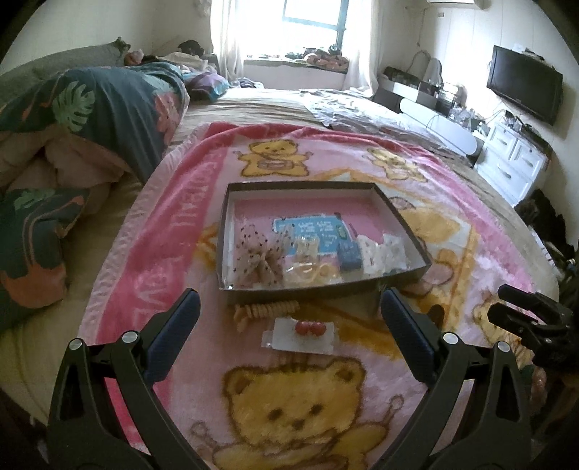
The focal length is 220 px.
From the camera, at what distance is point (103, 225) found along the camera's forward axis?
0.348 meters

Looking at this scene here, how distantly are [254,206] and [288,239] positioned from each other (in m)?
0.129

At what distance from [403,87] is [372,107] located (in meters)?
1.201

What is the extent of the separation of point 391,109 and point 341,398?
283.7cm

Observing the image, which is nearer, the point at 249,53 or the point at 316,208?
the point at 316,208

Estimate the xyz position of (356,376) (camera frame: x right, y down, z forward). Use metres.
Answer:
(0.074, 0.161, 0.199)

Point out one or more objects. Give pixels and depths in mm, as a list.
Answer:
- pink teddy-bear blanket [163, 235]: 334 mm
- bed [253, 105]: 1010 mm

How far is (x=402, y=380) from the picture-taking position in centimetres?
19.0

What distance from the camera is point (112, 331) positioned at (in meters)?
0.197

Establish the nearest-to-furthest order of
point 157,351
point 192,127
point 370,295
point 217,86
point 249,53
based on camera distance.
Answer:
point 157,351 → point 370,295 → point 192,127 → point 217,86 → point 249,53

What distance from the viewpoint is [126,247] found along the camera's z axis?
300 mm

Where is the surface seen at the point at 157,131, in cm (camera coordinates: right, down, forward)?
(-29.3, -22.2, 40.1)

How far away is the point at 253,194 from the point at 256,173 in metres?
0.098

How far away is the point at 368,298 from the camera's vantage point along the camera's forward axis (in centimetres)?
28.3

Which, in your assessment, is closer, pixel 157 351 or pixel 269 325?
pixel 157 351

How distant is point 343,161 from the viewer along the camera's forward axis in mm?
585

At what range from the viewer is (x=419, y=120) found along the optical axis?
5.852ft

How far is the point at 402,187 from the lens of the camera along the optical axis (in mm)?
526
